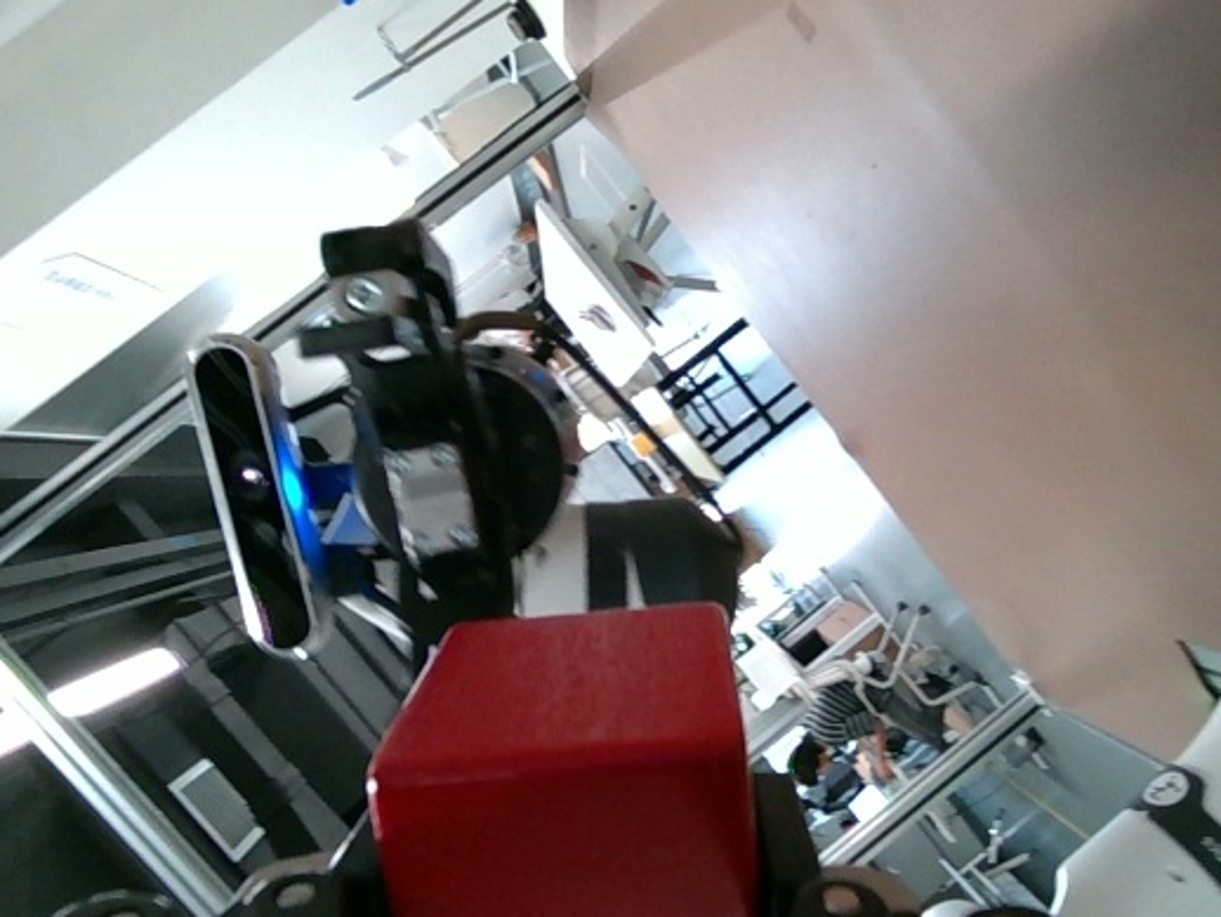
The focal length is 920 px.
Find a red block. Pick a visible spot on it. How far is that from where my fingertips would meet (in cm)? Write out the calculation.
Where the fingertips would meet: pixel (603, 816), depth: about 16.4 cm
Red block: pixel (559, 788), depth: about 11.6 cm
Forward = object depth - fingertip depth = 11.6 - 16.4 = -4.8 cm
Right of the fingertips: about -0.2 cm
Down from the fingertips: about -2.1 cm
Total distance = sqrt(forward^2 + right^2 + down^2) = sqrt((-4.8)^2 + (-0.2)^2 + (-2.1)^2) = 5.2 cm
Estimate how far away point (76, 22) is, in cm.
218.3
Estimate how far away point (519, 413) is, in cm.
25.4
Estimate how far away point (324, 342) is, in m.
0.22
